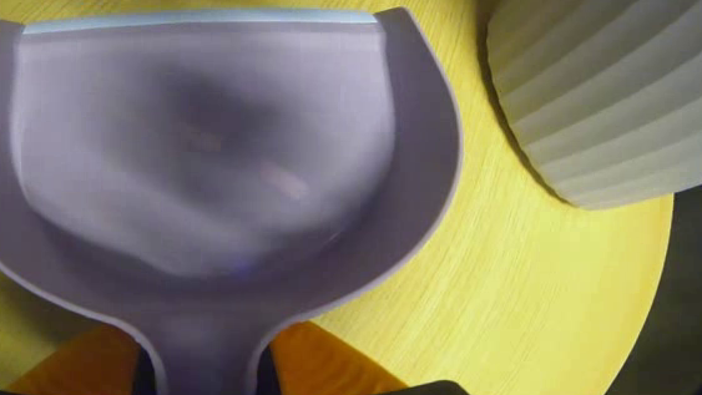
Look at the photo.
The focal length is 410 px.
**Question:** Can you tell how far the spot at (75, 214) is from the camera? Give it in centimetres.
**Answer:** 12.8

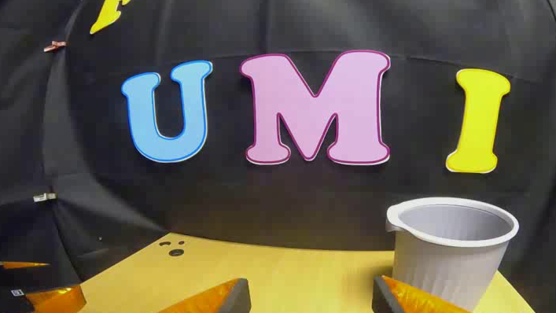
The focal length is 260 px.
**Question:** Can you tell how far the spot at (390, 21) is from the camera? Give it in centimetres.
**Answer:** 49.9

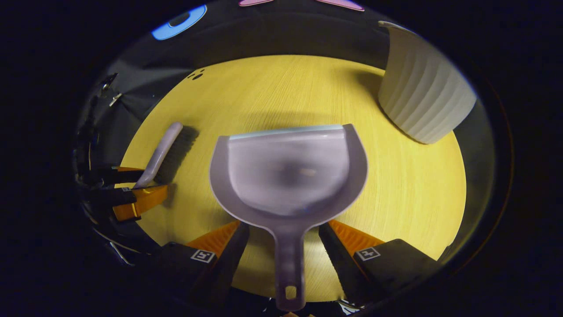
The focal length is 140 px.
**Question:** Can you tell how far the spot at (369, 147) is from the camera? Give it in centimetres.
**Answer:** 16.2

